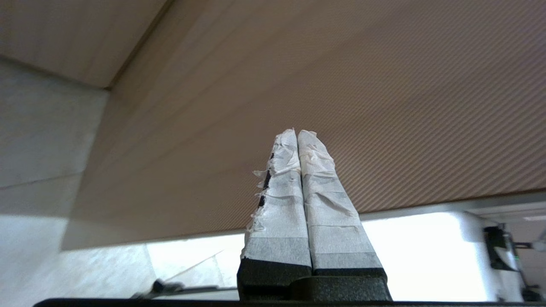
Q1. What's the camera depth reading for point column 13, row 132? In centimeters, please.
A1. 60.9 cm

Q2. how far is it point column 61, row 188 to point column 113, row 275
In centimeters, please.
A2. 24.2 cm

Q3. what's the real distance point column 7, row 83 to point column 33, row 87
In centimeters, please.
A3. 4.4 cm

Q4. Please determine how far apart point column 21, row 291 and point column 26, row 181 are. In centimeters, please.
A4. 22.6 cm

